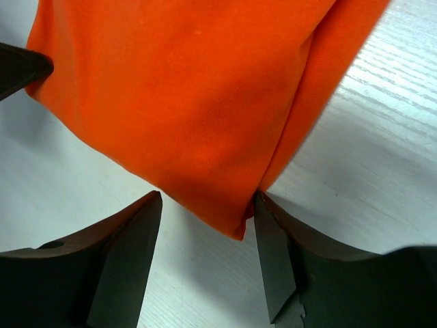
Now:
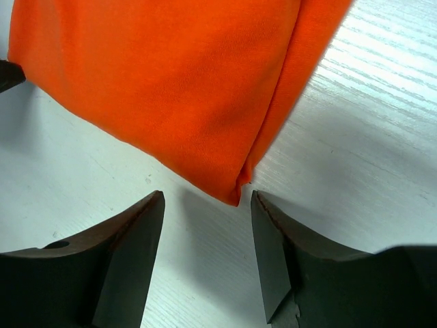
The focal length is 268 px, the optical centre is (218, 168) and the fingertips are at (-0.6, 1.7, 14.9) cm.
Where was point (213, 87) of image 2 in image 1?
[222, 132]
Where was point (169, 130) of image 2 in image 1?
[178, 169]
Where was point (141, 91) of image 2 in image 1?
[151, 130]
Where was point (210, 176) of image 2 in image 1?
[217, 214]
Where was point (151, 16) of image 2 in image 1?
[164, 60]
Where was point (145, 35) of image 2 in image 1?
[158, 78]
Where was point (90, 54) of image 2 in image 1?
[103, 87]
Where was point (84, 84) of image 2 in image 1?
[97, 115]
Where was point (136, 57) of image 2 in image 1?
[147, 98]
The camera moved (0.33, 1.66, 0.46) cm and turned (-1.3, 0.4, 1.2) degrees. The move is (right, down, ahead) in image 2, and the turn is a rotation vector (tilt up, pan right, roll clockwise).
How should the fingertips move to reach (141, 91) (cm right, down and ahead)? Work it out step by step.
Same point in image 1: (151, 130)
Lens distortion: small
Corrected for the turn = (151, 130) rotated by (1.3, -0.4, -1.2) degrees = (148, 125)
Disparity in y = 125 - 91 = 34 px
Pixels from centre = 125 - 168 = -43 px
Depth = (focal length × move down - pixels from centre × move ahead) / disparity = (268 × 1.66 - (-43) × 0.46) / 34 = (444.88 - (-19.78)) / 34 = 464.66 / 34 = 13.7 cm
Right of the camera = (x - centre x) × depth / focal length = (141 - 218) × 13.7 / 268 = -3.9 cm
Down from the camera = (y - centre y) × depth / focal length = (91 - 168) × 13.7 / 268 = -3.9 cm
From the fingertips = (right, down, depth) - fingertips = (-3.9, -3.9, 13.7) - (-0.6, 1.7, 14.9) = (-3.3, -5.6, -1.2) cm
Between the fingers? no
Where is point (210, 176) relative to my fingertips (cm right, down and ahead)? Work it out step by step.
Same point in image 1: (217, 214)
Lens distortion: small
Corrected for the turn = (217, 214) rotated by (1.3, -0.4, -1.2) degrees = (216, 208)
Disparity in y = 208 - 176 = 32 px
Pixels from centre = 208 - 168 = 40 px
Depth = (focal length × move down - pixels from centre × move ahead) / disparity = (268 × 1.66 - 40 × 0.46) / 32 = (444.88 - 18.4) / 32 = 426.48 / 32 = 13.3 cm
Right of the camera = (x - centre x) × depth / focal length = (210 - 218) × 13.3 / 268 = -0.4 cm
Down from the camera = (y - centre y) × depth / focal length = (176 - 168) × 13.3 / 268 = 0.4 cm
From the fingertips = (right, down, depth) - fingertips = (-0.4, 0.4, 13.3) - (-0.6, 1.7, 14.9) = (0.2, -1.3, -1.6) cm
Between the fingers? no
